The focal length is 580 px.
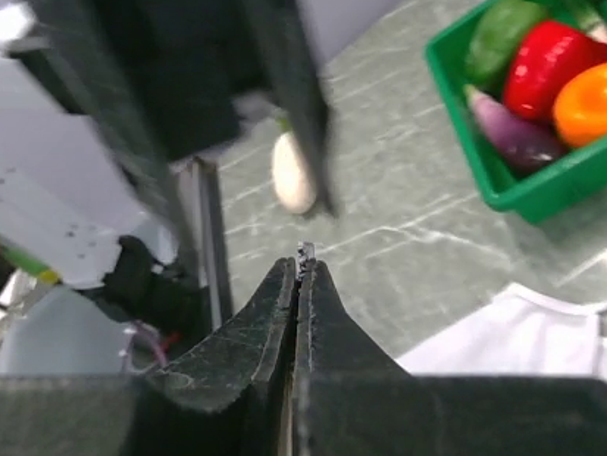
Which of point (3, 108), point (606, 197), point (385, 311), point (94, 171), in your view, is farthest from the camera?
point (94, 171)

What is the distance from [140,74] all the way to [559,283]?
1.172 ft

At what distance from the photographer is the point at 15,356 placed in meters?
1.067

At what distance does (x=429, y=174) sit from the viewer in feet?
1.960

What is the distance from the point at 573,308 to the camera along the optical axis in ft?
1.395

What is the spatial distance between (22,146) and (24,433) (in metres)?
0.968

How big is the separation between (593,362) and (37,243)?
0.509 meters

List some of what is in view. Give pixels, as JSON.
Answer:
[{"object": "brooch", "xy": [306, 249]}]

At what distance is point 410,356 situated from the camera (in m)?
0.504

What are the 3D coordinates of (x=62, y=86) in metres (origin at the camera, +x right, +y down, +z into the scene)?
(-0.145, -0.086, 0.347)

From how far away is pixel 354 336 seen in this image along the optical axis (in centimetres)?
9.4

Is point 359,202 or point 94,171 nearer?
point 359,202

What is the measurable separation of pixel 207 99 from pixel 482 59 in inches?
14.78

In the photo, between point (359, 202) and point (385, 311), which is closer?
point (385, 311)

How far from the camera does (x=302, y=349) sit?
0.291 ft

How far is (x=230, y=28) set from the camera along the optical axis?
23.6cm

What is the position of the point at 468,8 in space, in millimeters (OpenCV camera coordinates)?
(202, -270, 689)

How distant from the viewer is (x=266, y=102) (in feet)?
0.853
